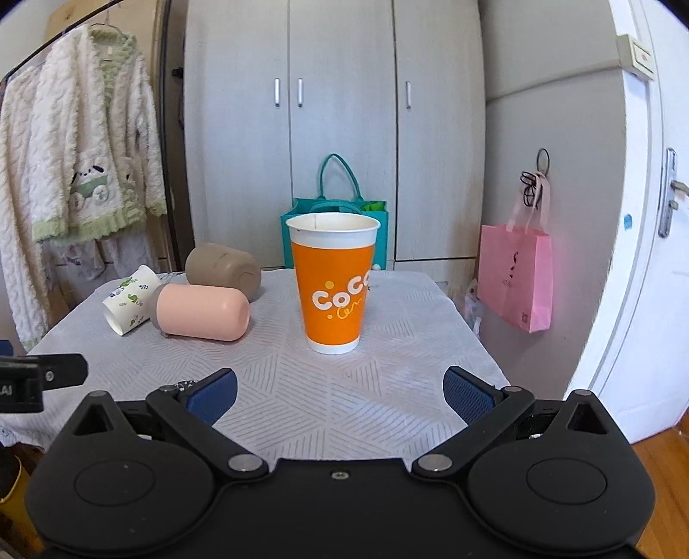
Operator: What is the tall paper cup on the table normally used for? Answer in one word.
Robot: Drinking
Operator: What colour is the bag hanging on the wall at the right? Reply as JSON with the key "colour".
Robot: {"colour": "pink"}
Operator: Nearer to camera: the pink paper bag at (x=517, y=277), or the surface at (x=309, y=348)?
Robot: surface at (x=309, y=348)
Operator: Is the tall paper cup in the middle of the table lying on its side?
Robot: No, it's standing upright.
